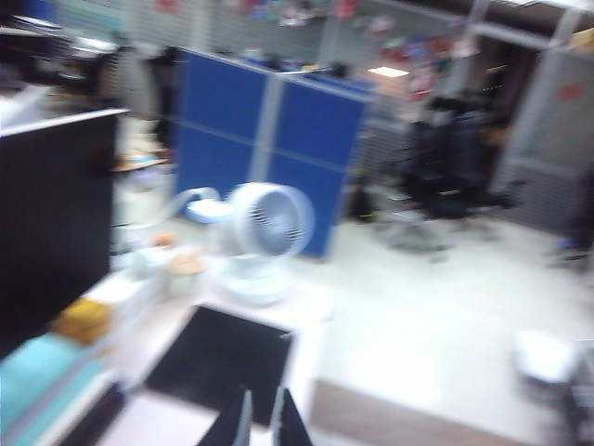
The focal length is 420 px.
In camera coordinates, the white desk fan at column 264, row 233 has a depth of 106.4 cm.
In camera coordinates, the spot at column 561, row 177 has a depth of 464.7 cm.
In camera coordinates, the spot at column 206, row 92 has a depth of 268.8 cm.
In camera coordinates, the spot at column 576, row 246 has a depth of 421.5 cm.
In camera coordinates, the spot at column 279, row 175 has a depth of 281.2 cm.
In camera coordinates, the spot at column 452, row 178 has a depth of 353.9 cm.
